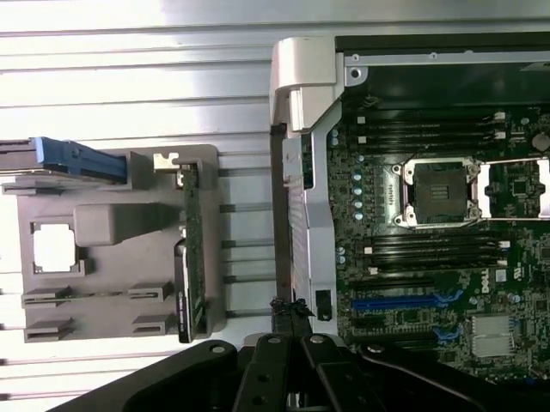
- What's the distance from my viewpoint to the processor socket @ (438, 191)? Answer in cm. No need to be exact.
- 36 centimetres.
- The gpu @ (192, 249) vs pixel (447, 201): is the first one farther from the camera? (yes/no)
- No.
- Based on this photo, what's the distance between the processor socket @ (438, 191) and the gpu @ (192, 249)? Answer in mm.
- 264 millimetres.
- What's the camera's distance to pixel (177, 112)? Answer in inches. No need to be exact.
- 15 inches.
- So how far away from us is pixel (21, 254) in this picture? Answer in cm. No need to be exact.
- 36 centimetres.
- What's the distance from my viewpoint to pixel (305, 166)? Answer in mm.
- 226 millimetres.
